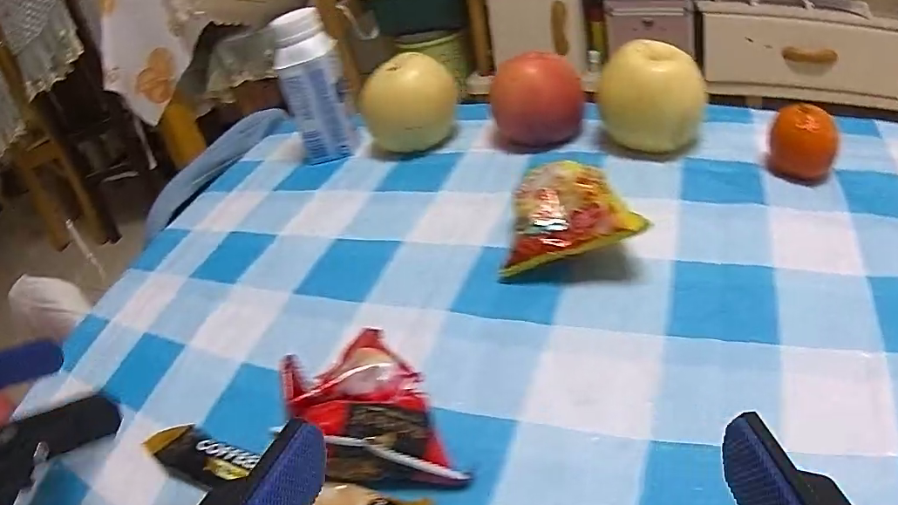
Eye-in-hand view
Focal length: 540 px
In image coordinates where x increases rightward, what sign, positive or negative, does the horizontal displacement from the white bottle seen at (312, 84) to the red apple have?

positive

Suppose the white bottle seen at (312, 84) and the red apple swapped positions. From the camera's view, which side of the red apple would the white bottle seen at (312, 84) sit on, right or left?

right

